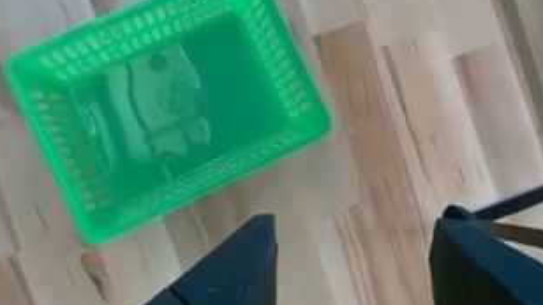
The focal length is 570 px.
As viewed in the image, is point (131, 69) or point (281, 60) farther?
point (131, 69)

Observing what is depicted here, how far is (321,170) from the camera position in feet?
1.286

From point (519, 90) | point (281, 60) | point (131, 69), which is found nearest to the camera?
point (281, 60)

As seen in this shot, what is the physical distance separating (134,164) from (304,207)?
0.115 m

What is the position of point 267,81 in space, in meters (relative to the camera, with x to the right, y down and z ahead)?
(-0.002, -0.048, 0.386)

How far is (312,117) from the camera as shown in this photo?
34.6 cm

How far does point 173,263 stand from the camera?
380 mm

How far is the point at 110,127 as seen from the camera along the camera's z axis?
377 mm

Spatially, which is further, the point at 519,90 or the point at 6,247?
the point at 519,90

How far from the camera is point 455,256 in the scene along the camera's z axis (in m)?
0.090

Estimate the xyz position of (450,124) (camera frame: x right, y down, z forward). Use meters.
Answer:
(0.128, -0.020, 0.402)

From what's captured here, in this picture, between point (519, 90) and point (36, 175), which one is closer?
point (36, 175)

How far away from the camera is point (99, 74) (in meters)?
0.377

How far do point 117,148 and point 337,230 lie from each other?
156 mm

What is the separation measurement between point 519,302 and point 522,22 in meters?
0.214

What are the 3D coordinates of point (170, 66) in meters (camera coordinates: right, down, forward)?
(-0.066, -0.057, 0.382)

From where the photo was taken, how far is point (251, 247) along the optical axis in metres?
0.089

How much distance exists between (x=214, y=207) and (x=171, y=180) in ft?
0.107

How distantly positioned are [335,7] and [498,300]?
1.126 ft

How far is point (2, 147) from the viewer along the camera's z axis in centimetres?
37.1

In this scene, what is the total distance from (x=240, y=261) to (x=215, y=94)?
30.8 cm

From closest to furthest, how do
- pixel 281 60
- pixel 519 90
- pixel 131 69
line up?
pixel 281 60
pixel 131 69
pixel 519 90

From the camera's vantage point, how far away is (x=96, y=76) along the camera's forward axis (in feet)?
1.235
